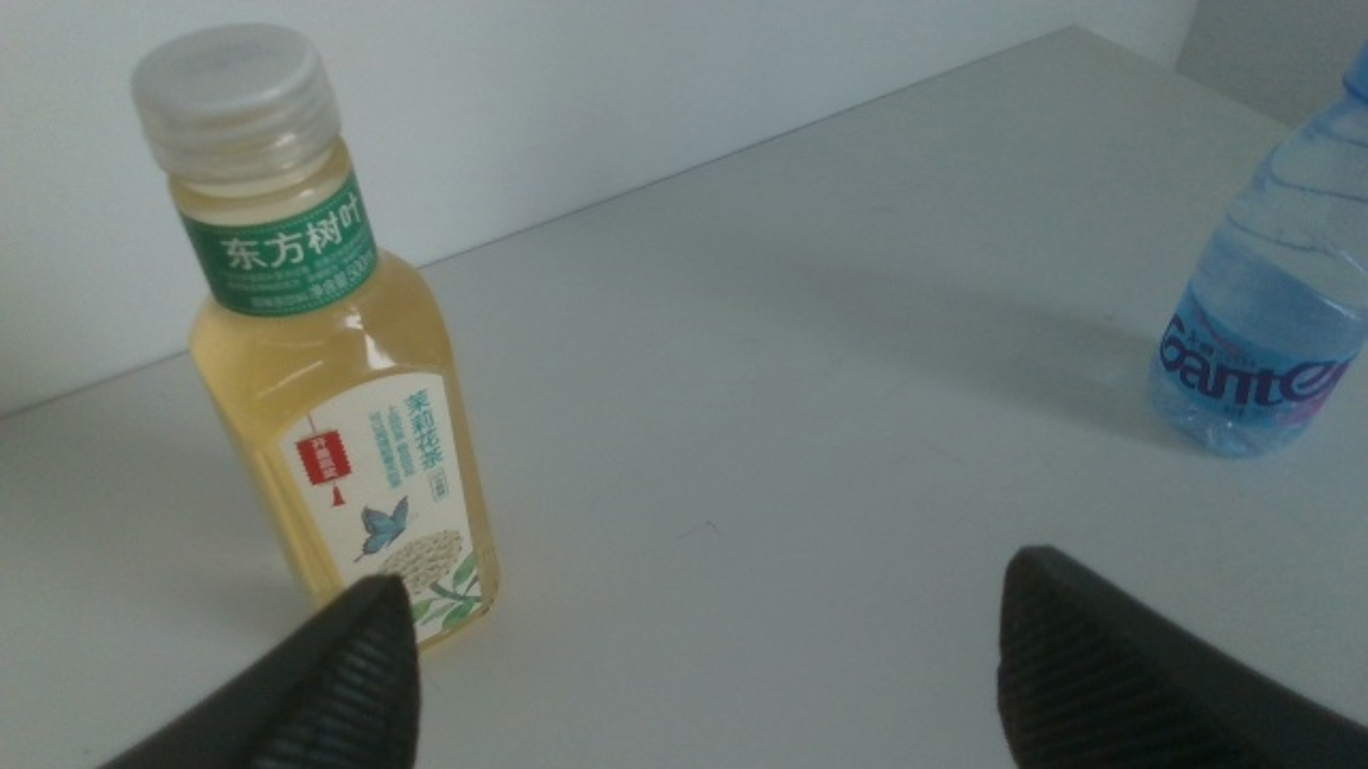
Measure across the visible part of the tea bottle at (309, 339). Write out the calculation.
Actual size: about 6.1 cm
Opposite edges: (208, 388), (426, 284)
Size in pixels = sqrt((426 - 208)^2 + (388 - 284)^2) = 242 px
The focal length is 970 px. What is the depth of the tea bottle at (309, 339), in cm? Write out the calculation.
Depth = focal length * actual size / size in pixels = 970 * 6.1 / 242 = 24.5 cm
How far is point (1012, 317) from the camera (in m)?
0.482
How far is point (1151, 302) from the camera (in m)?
0.490
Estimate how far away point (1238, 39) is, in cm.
74.6
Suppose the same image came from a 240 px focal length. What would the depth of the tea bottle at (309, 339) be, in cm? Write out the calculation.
Depth = focal length * actual size / size in pixels = 240 * 6.1 / 242 = 6.0 cm
